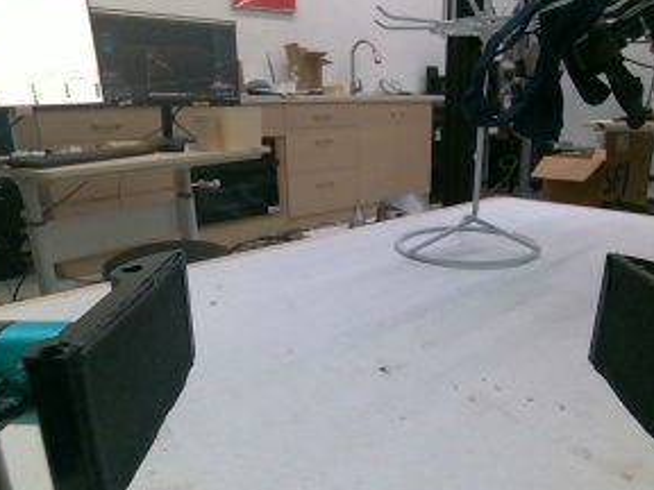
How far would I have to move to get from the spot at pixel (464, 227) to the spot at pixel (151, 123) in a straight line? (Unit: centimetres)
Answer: About 232.1 centimetres
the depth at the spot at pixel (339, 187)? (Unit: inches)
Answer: About 129.2 inches
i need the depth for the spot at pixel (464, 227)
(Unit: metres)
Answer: About 0.536 metres
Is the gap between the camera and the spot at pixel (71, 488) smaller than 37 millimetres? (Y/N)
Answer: N
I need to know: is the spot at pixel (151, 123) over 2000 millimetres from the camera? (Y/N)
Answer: Y
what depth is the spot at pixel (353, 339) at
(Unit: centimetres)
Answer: About 29.4 centimetres
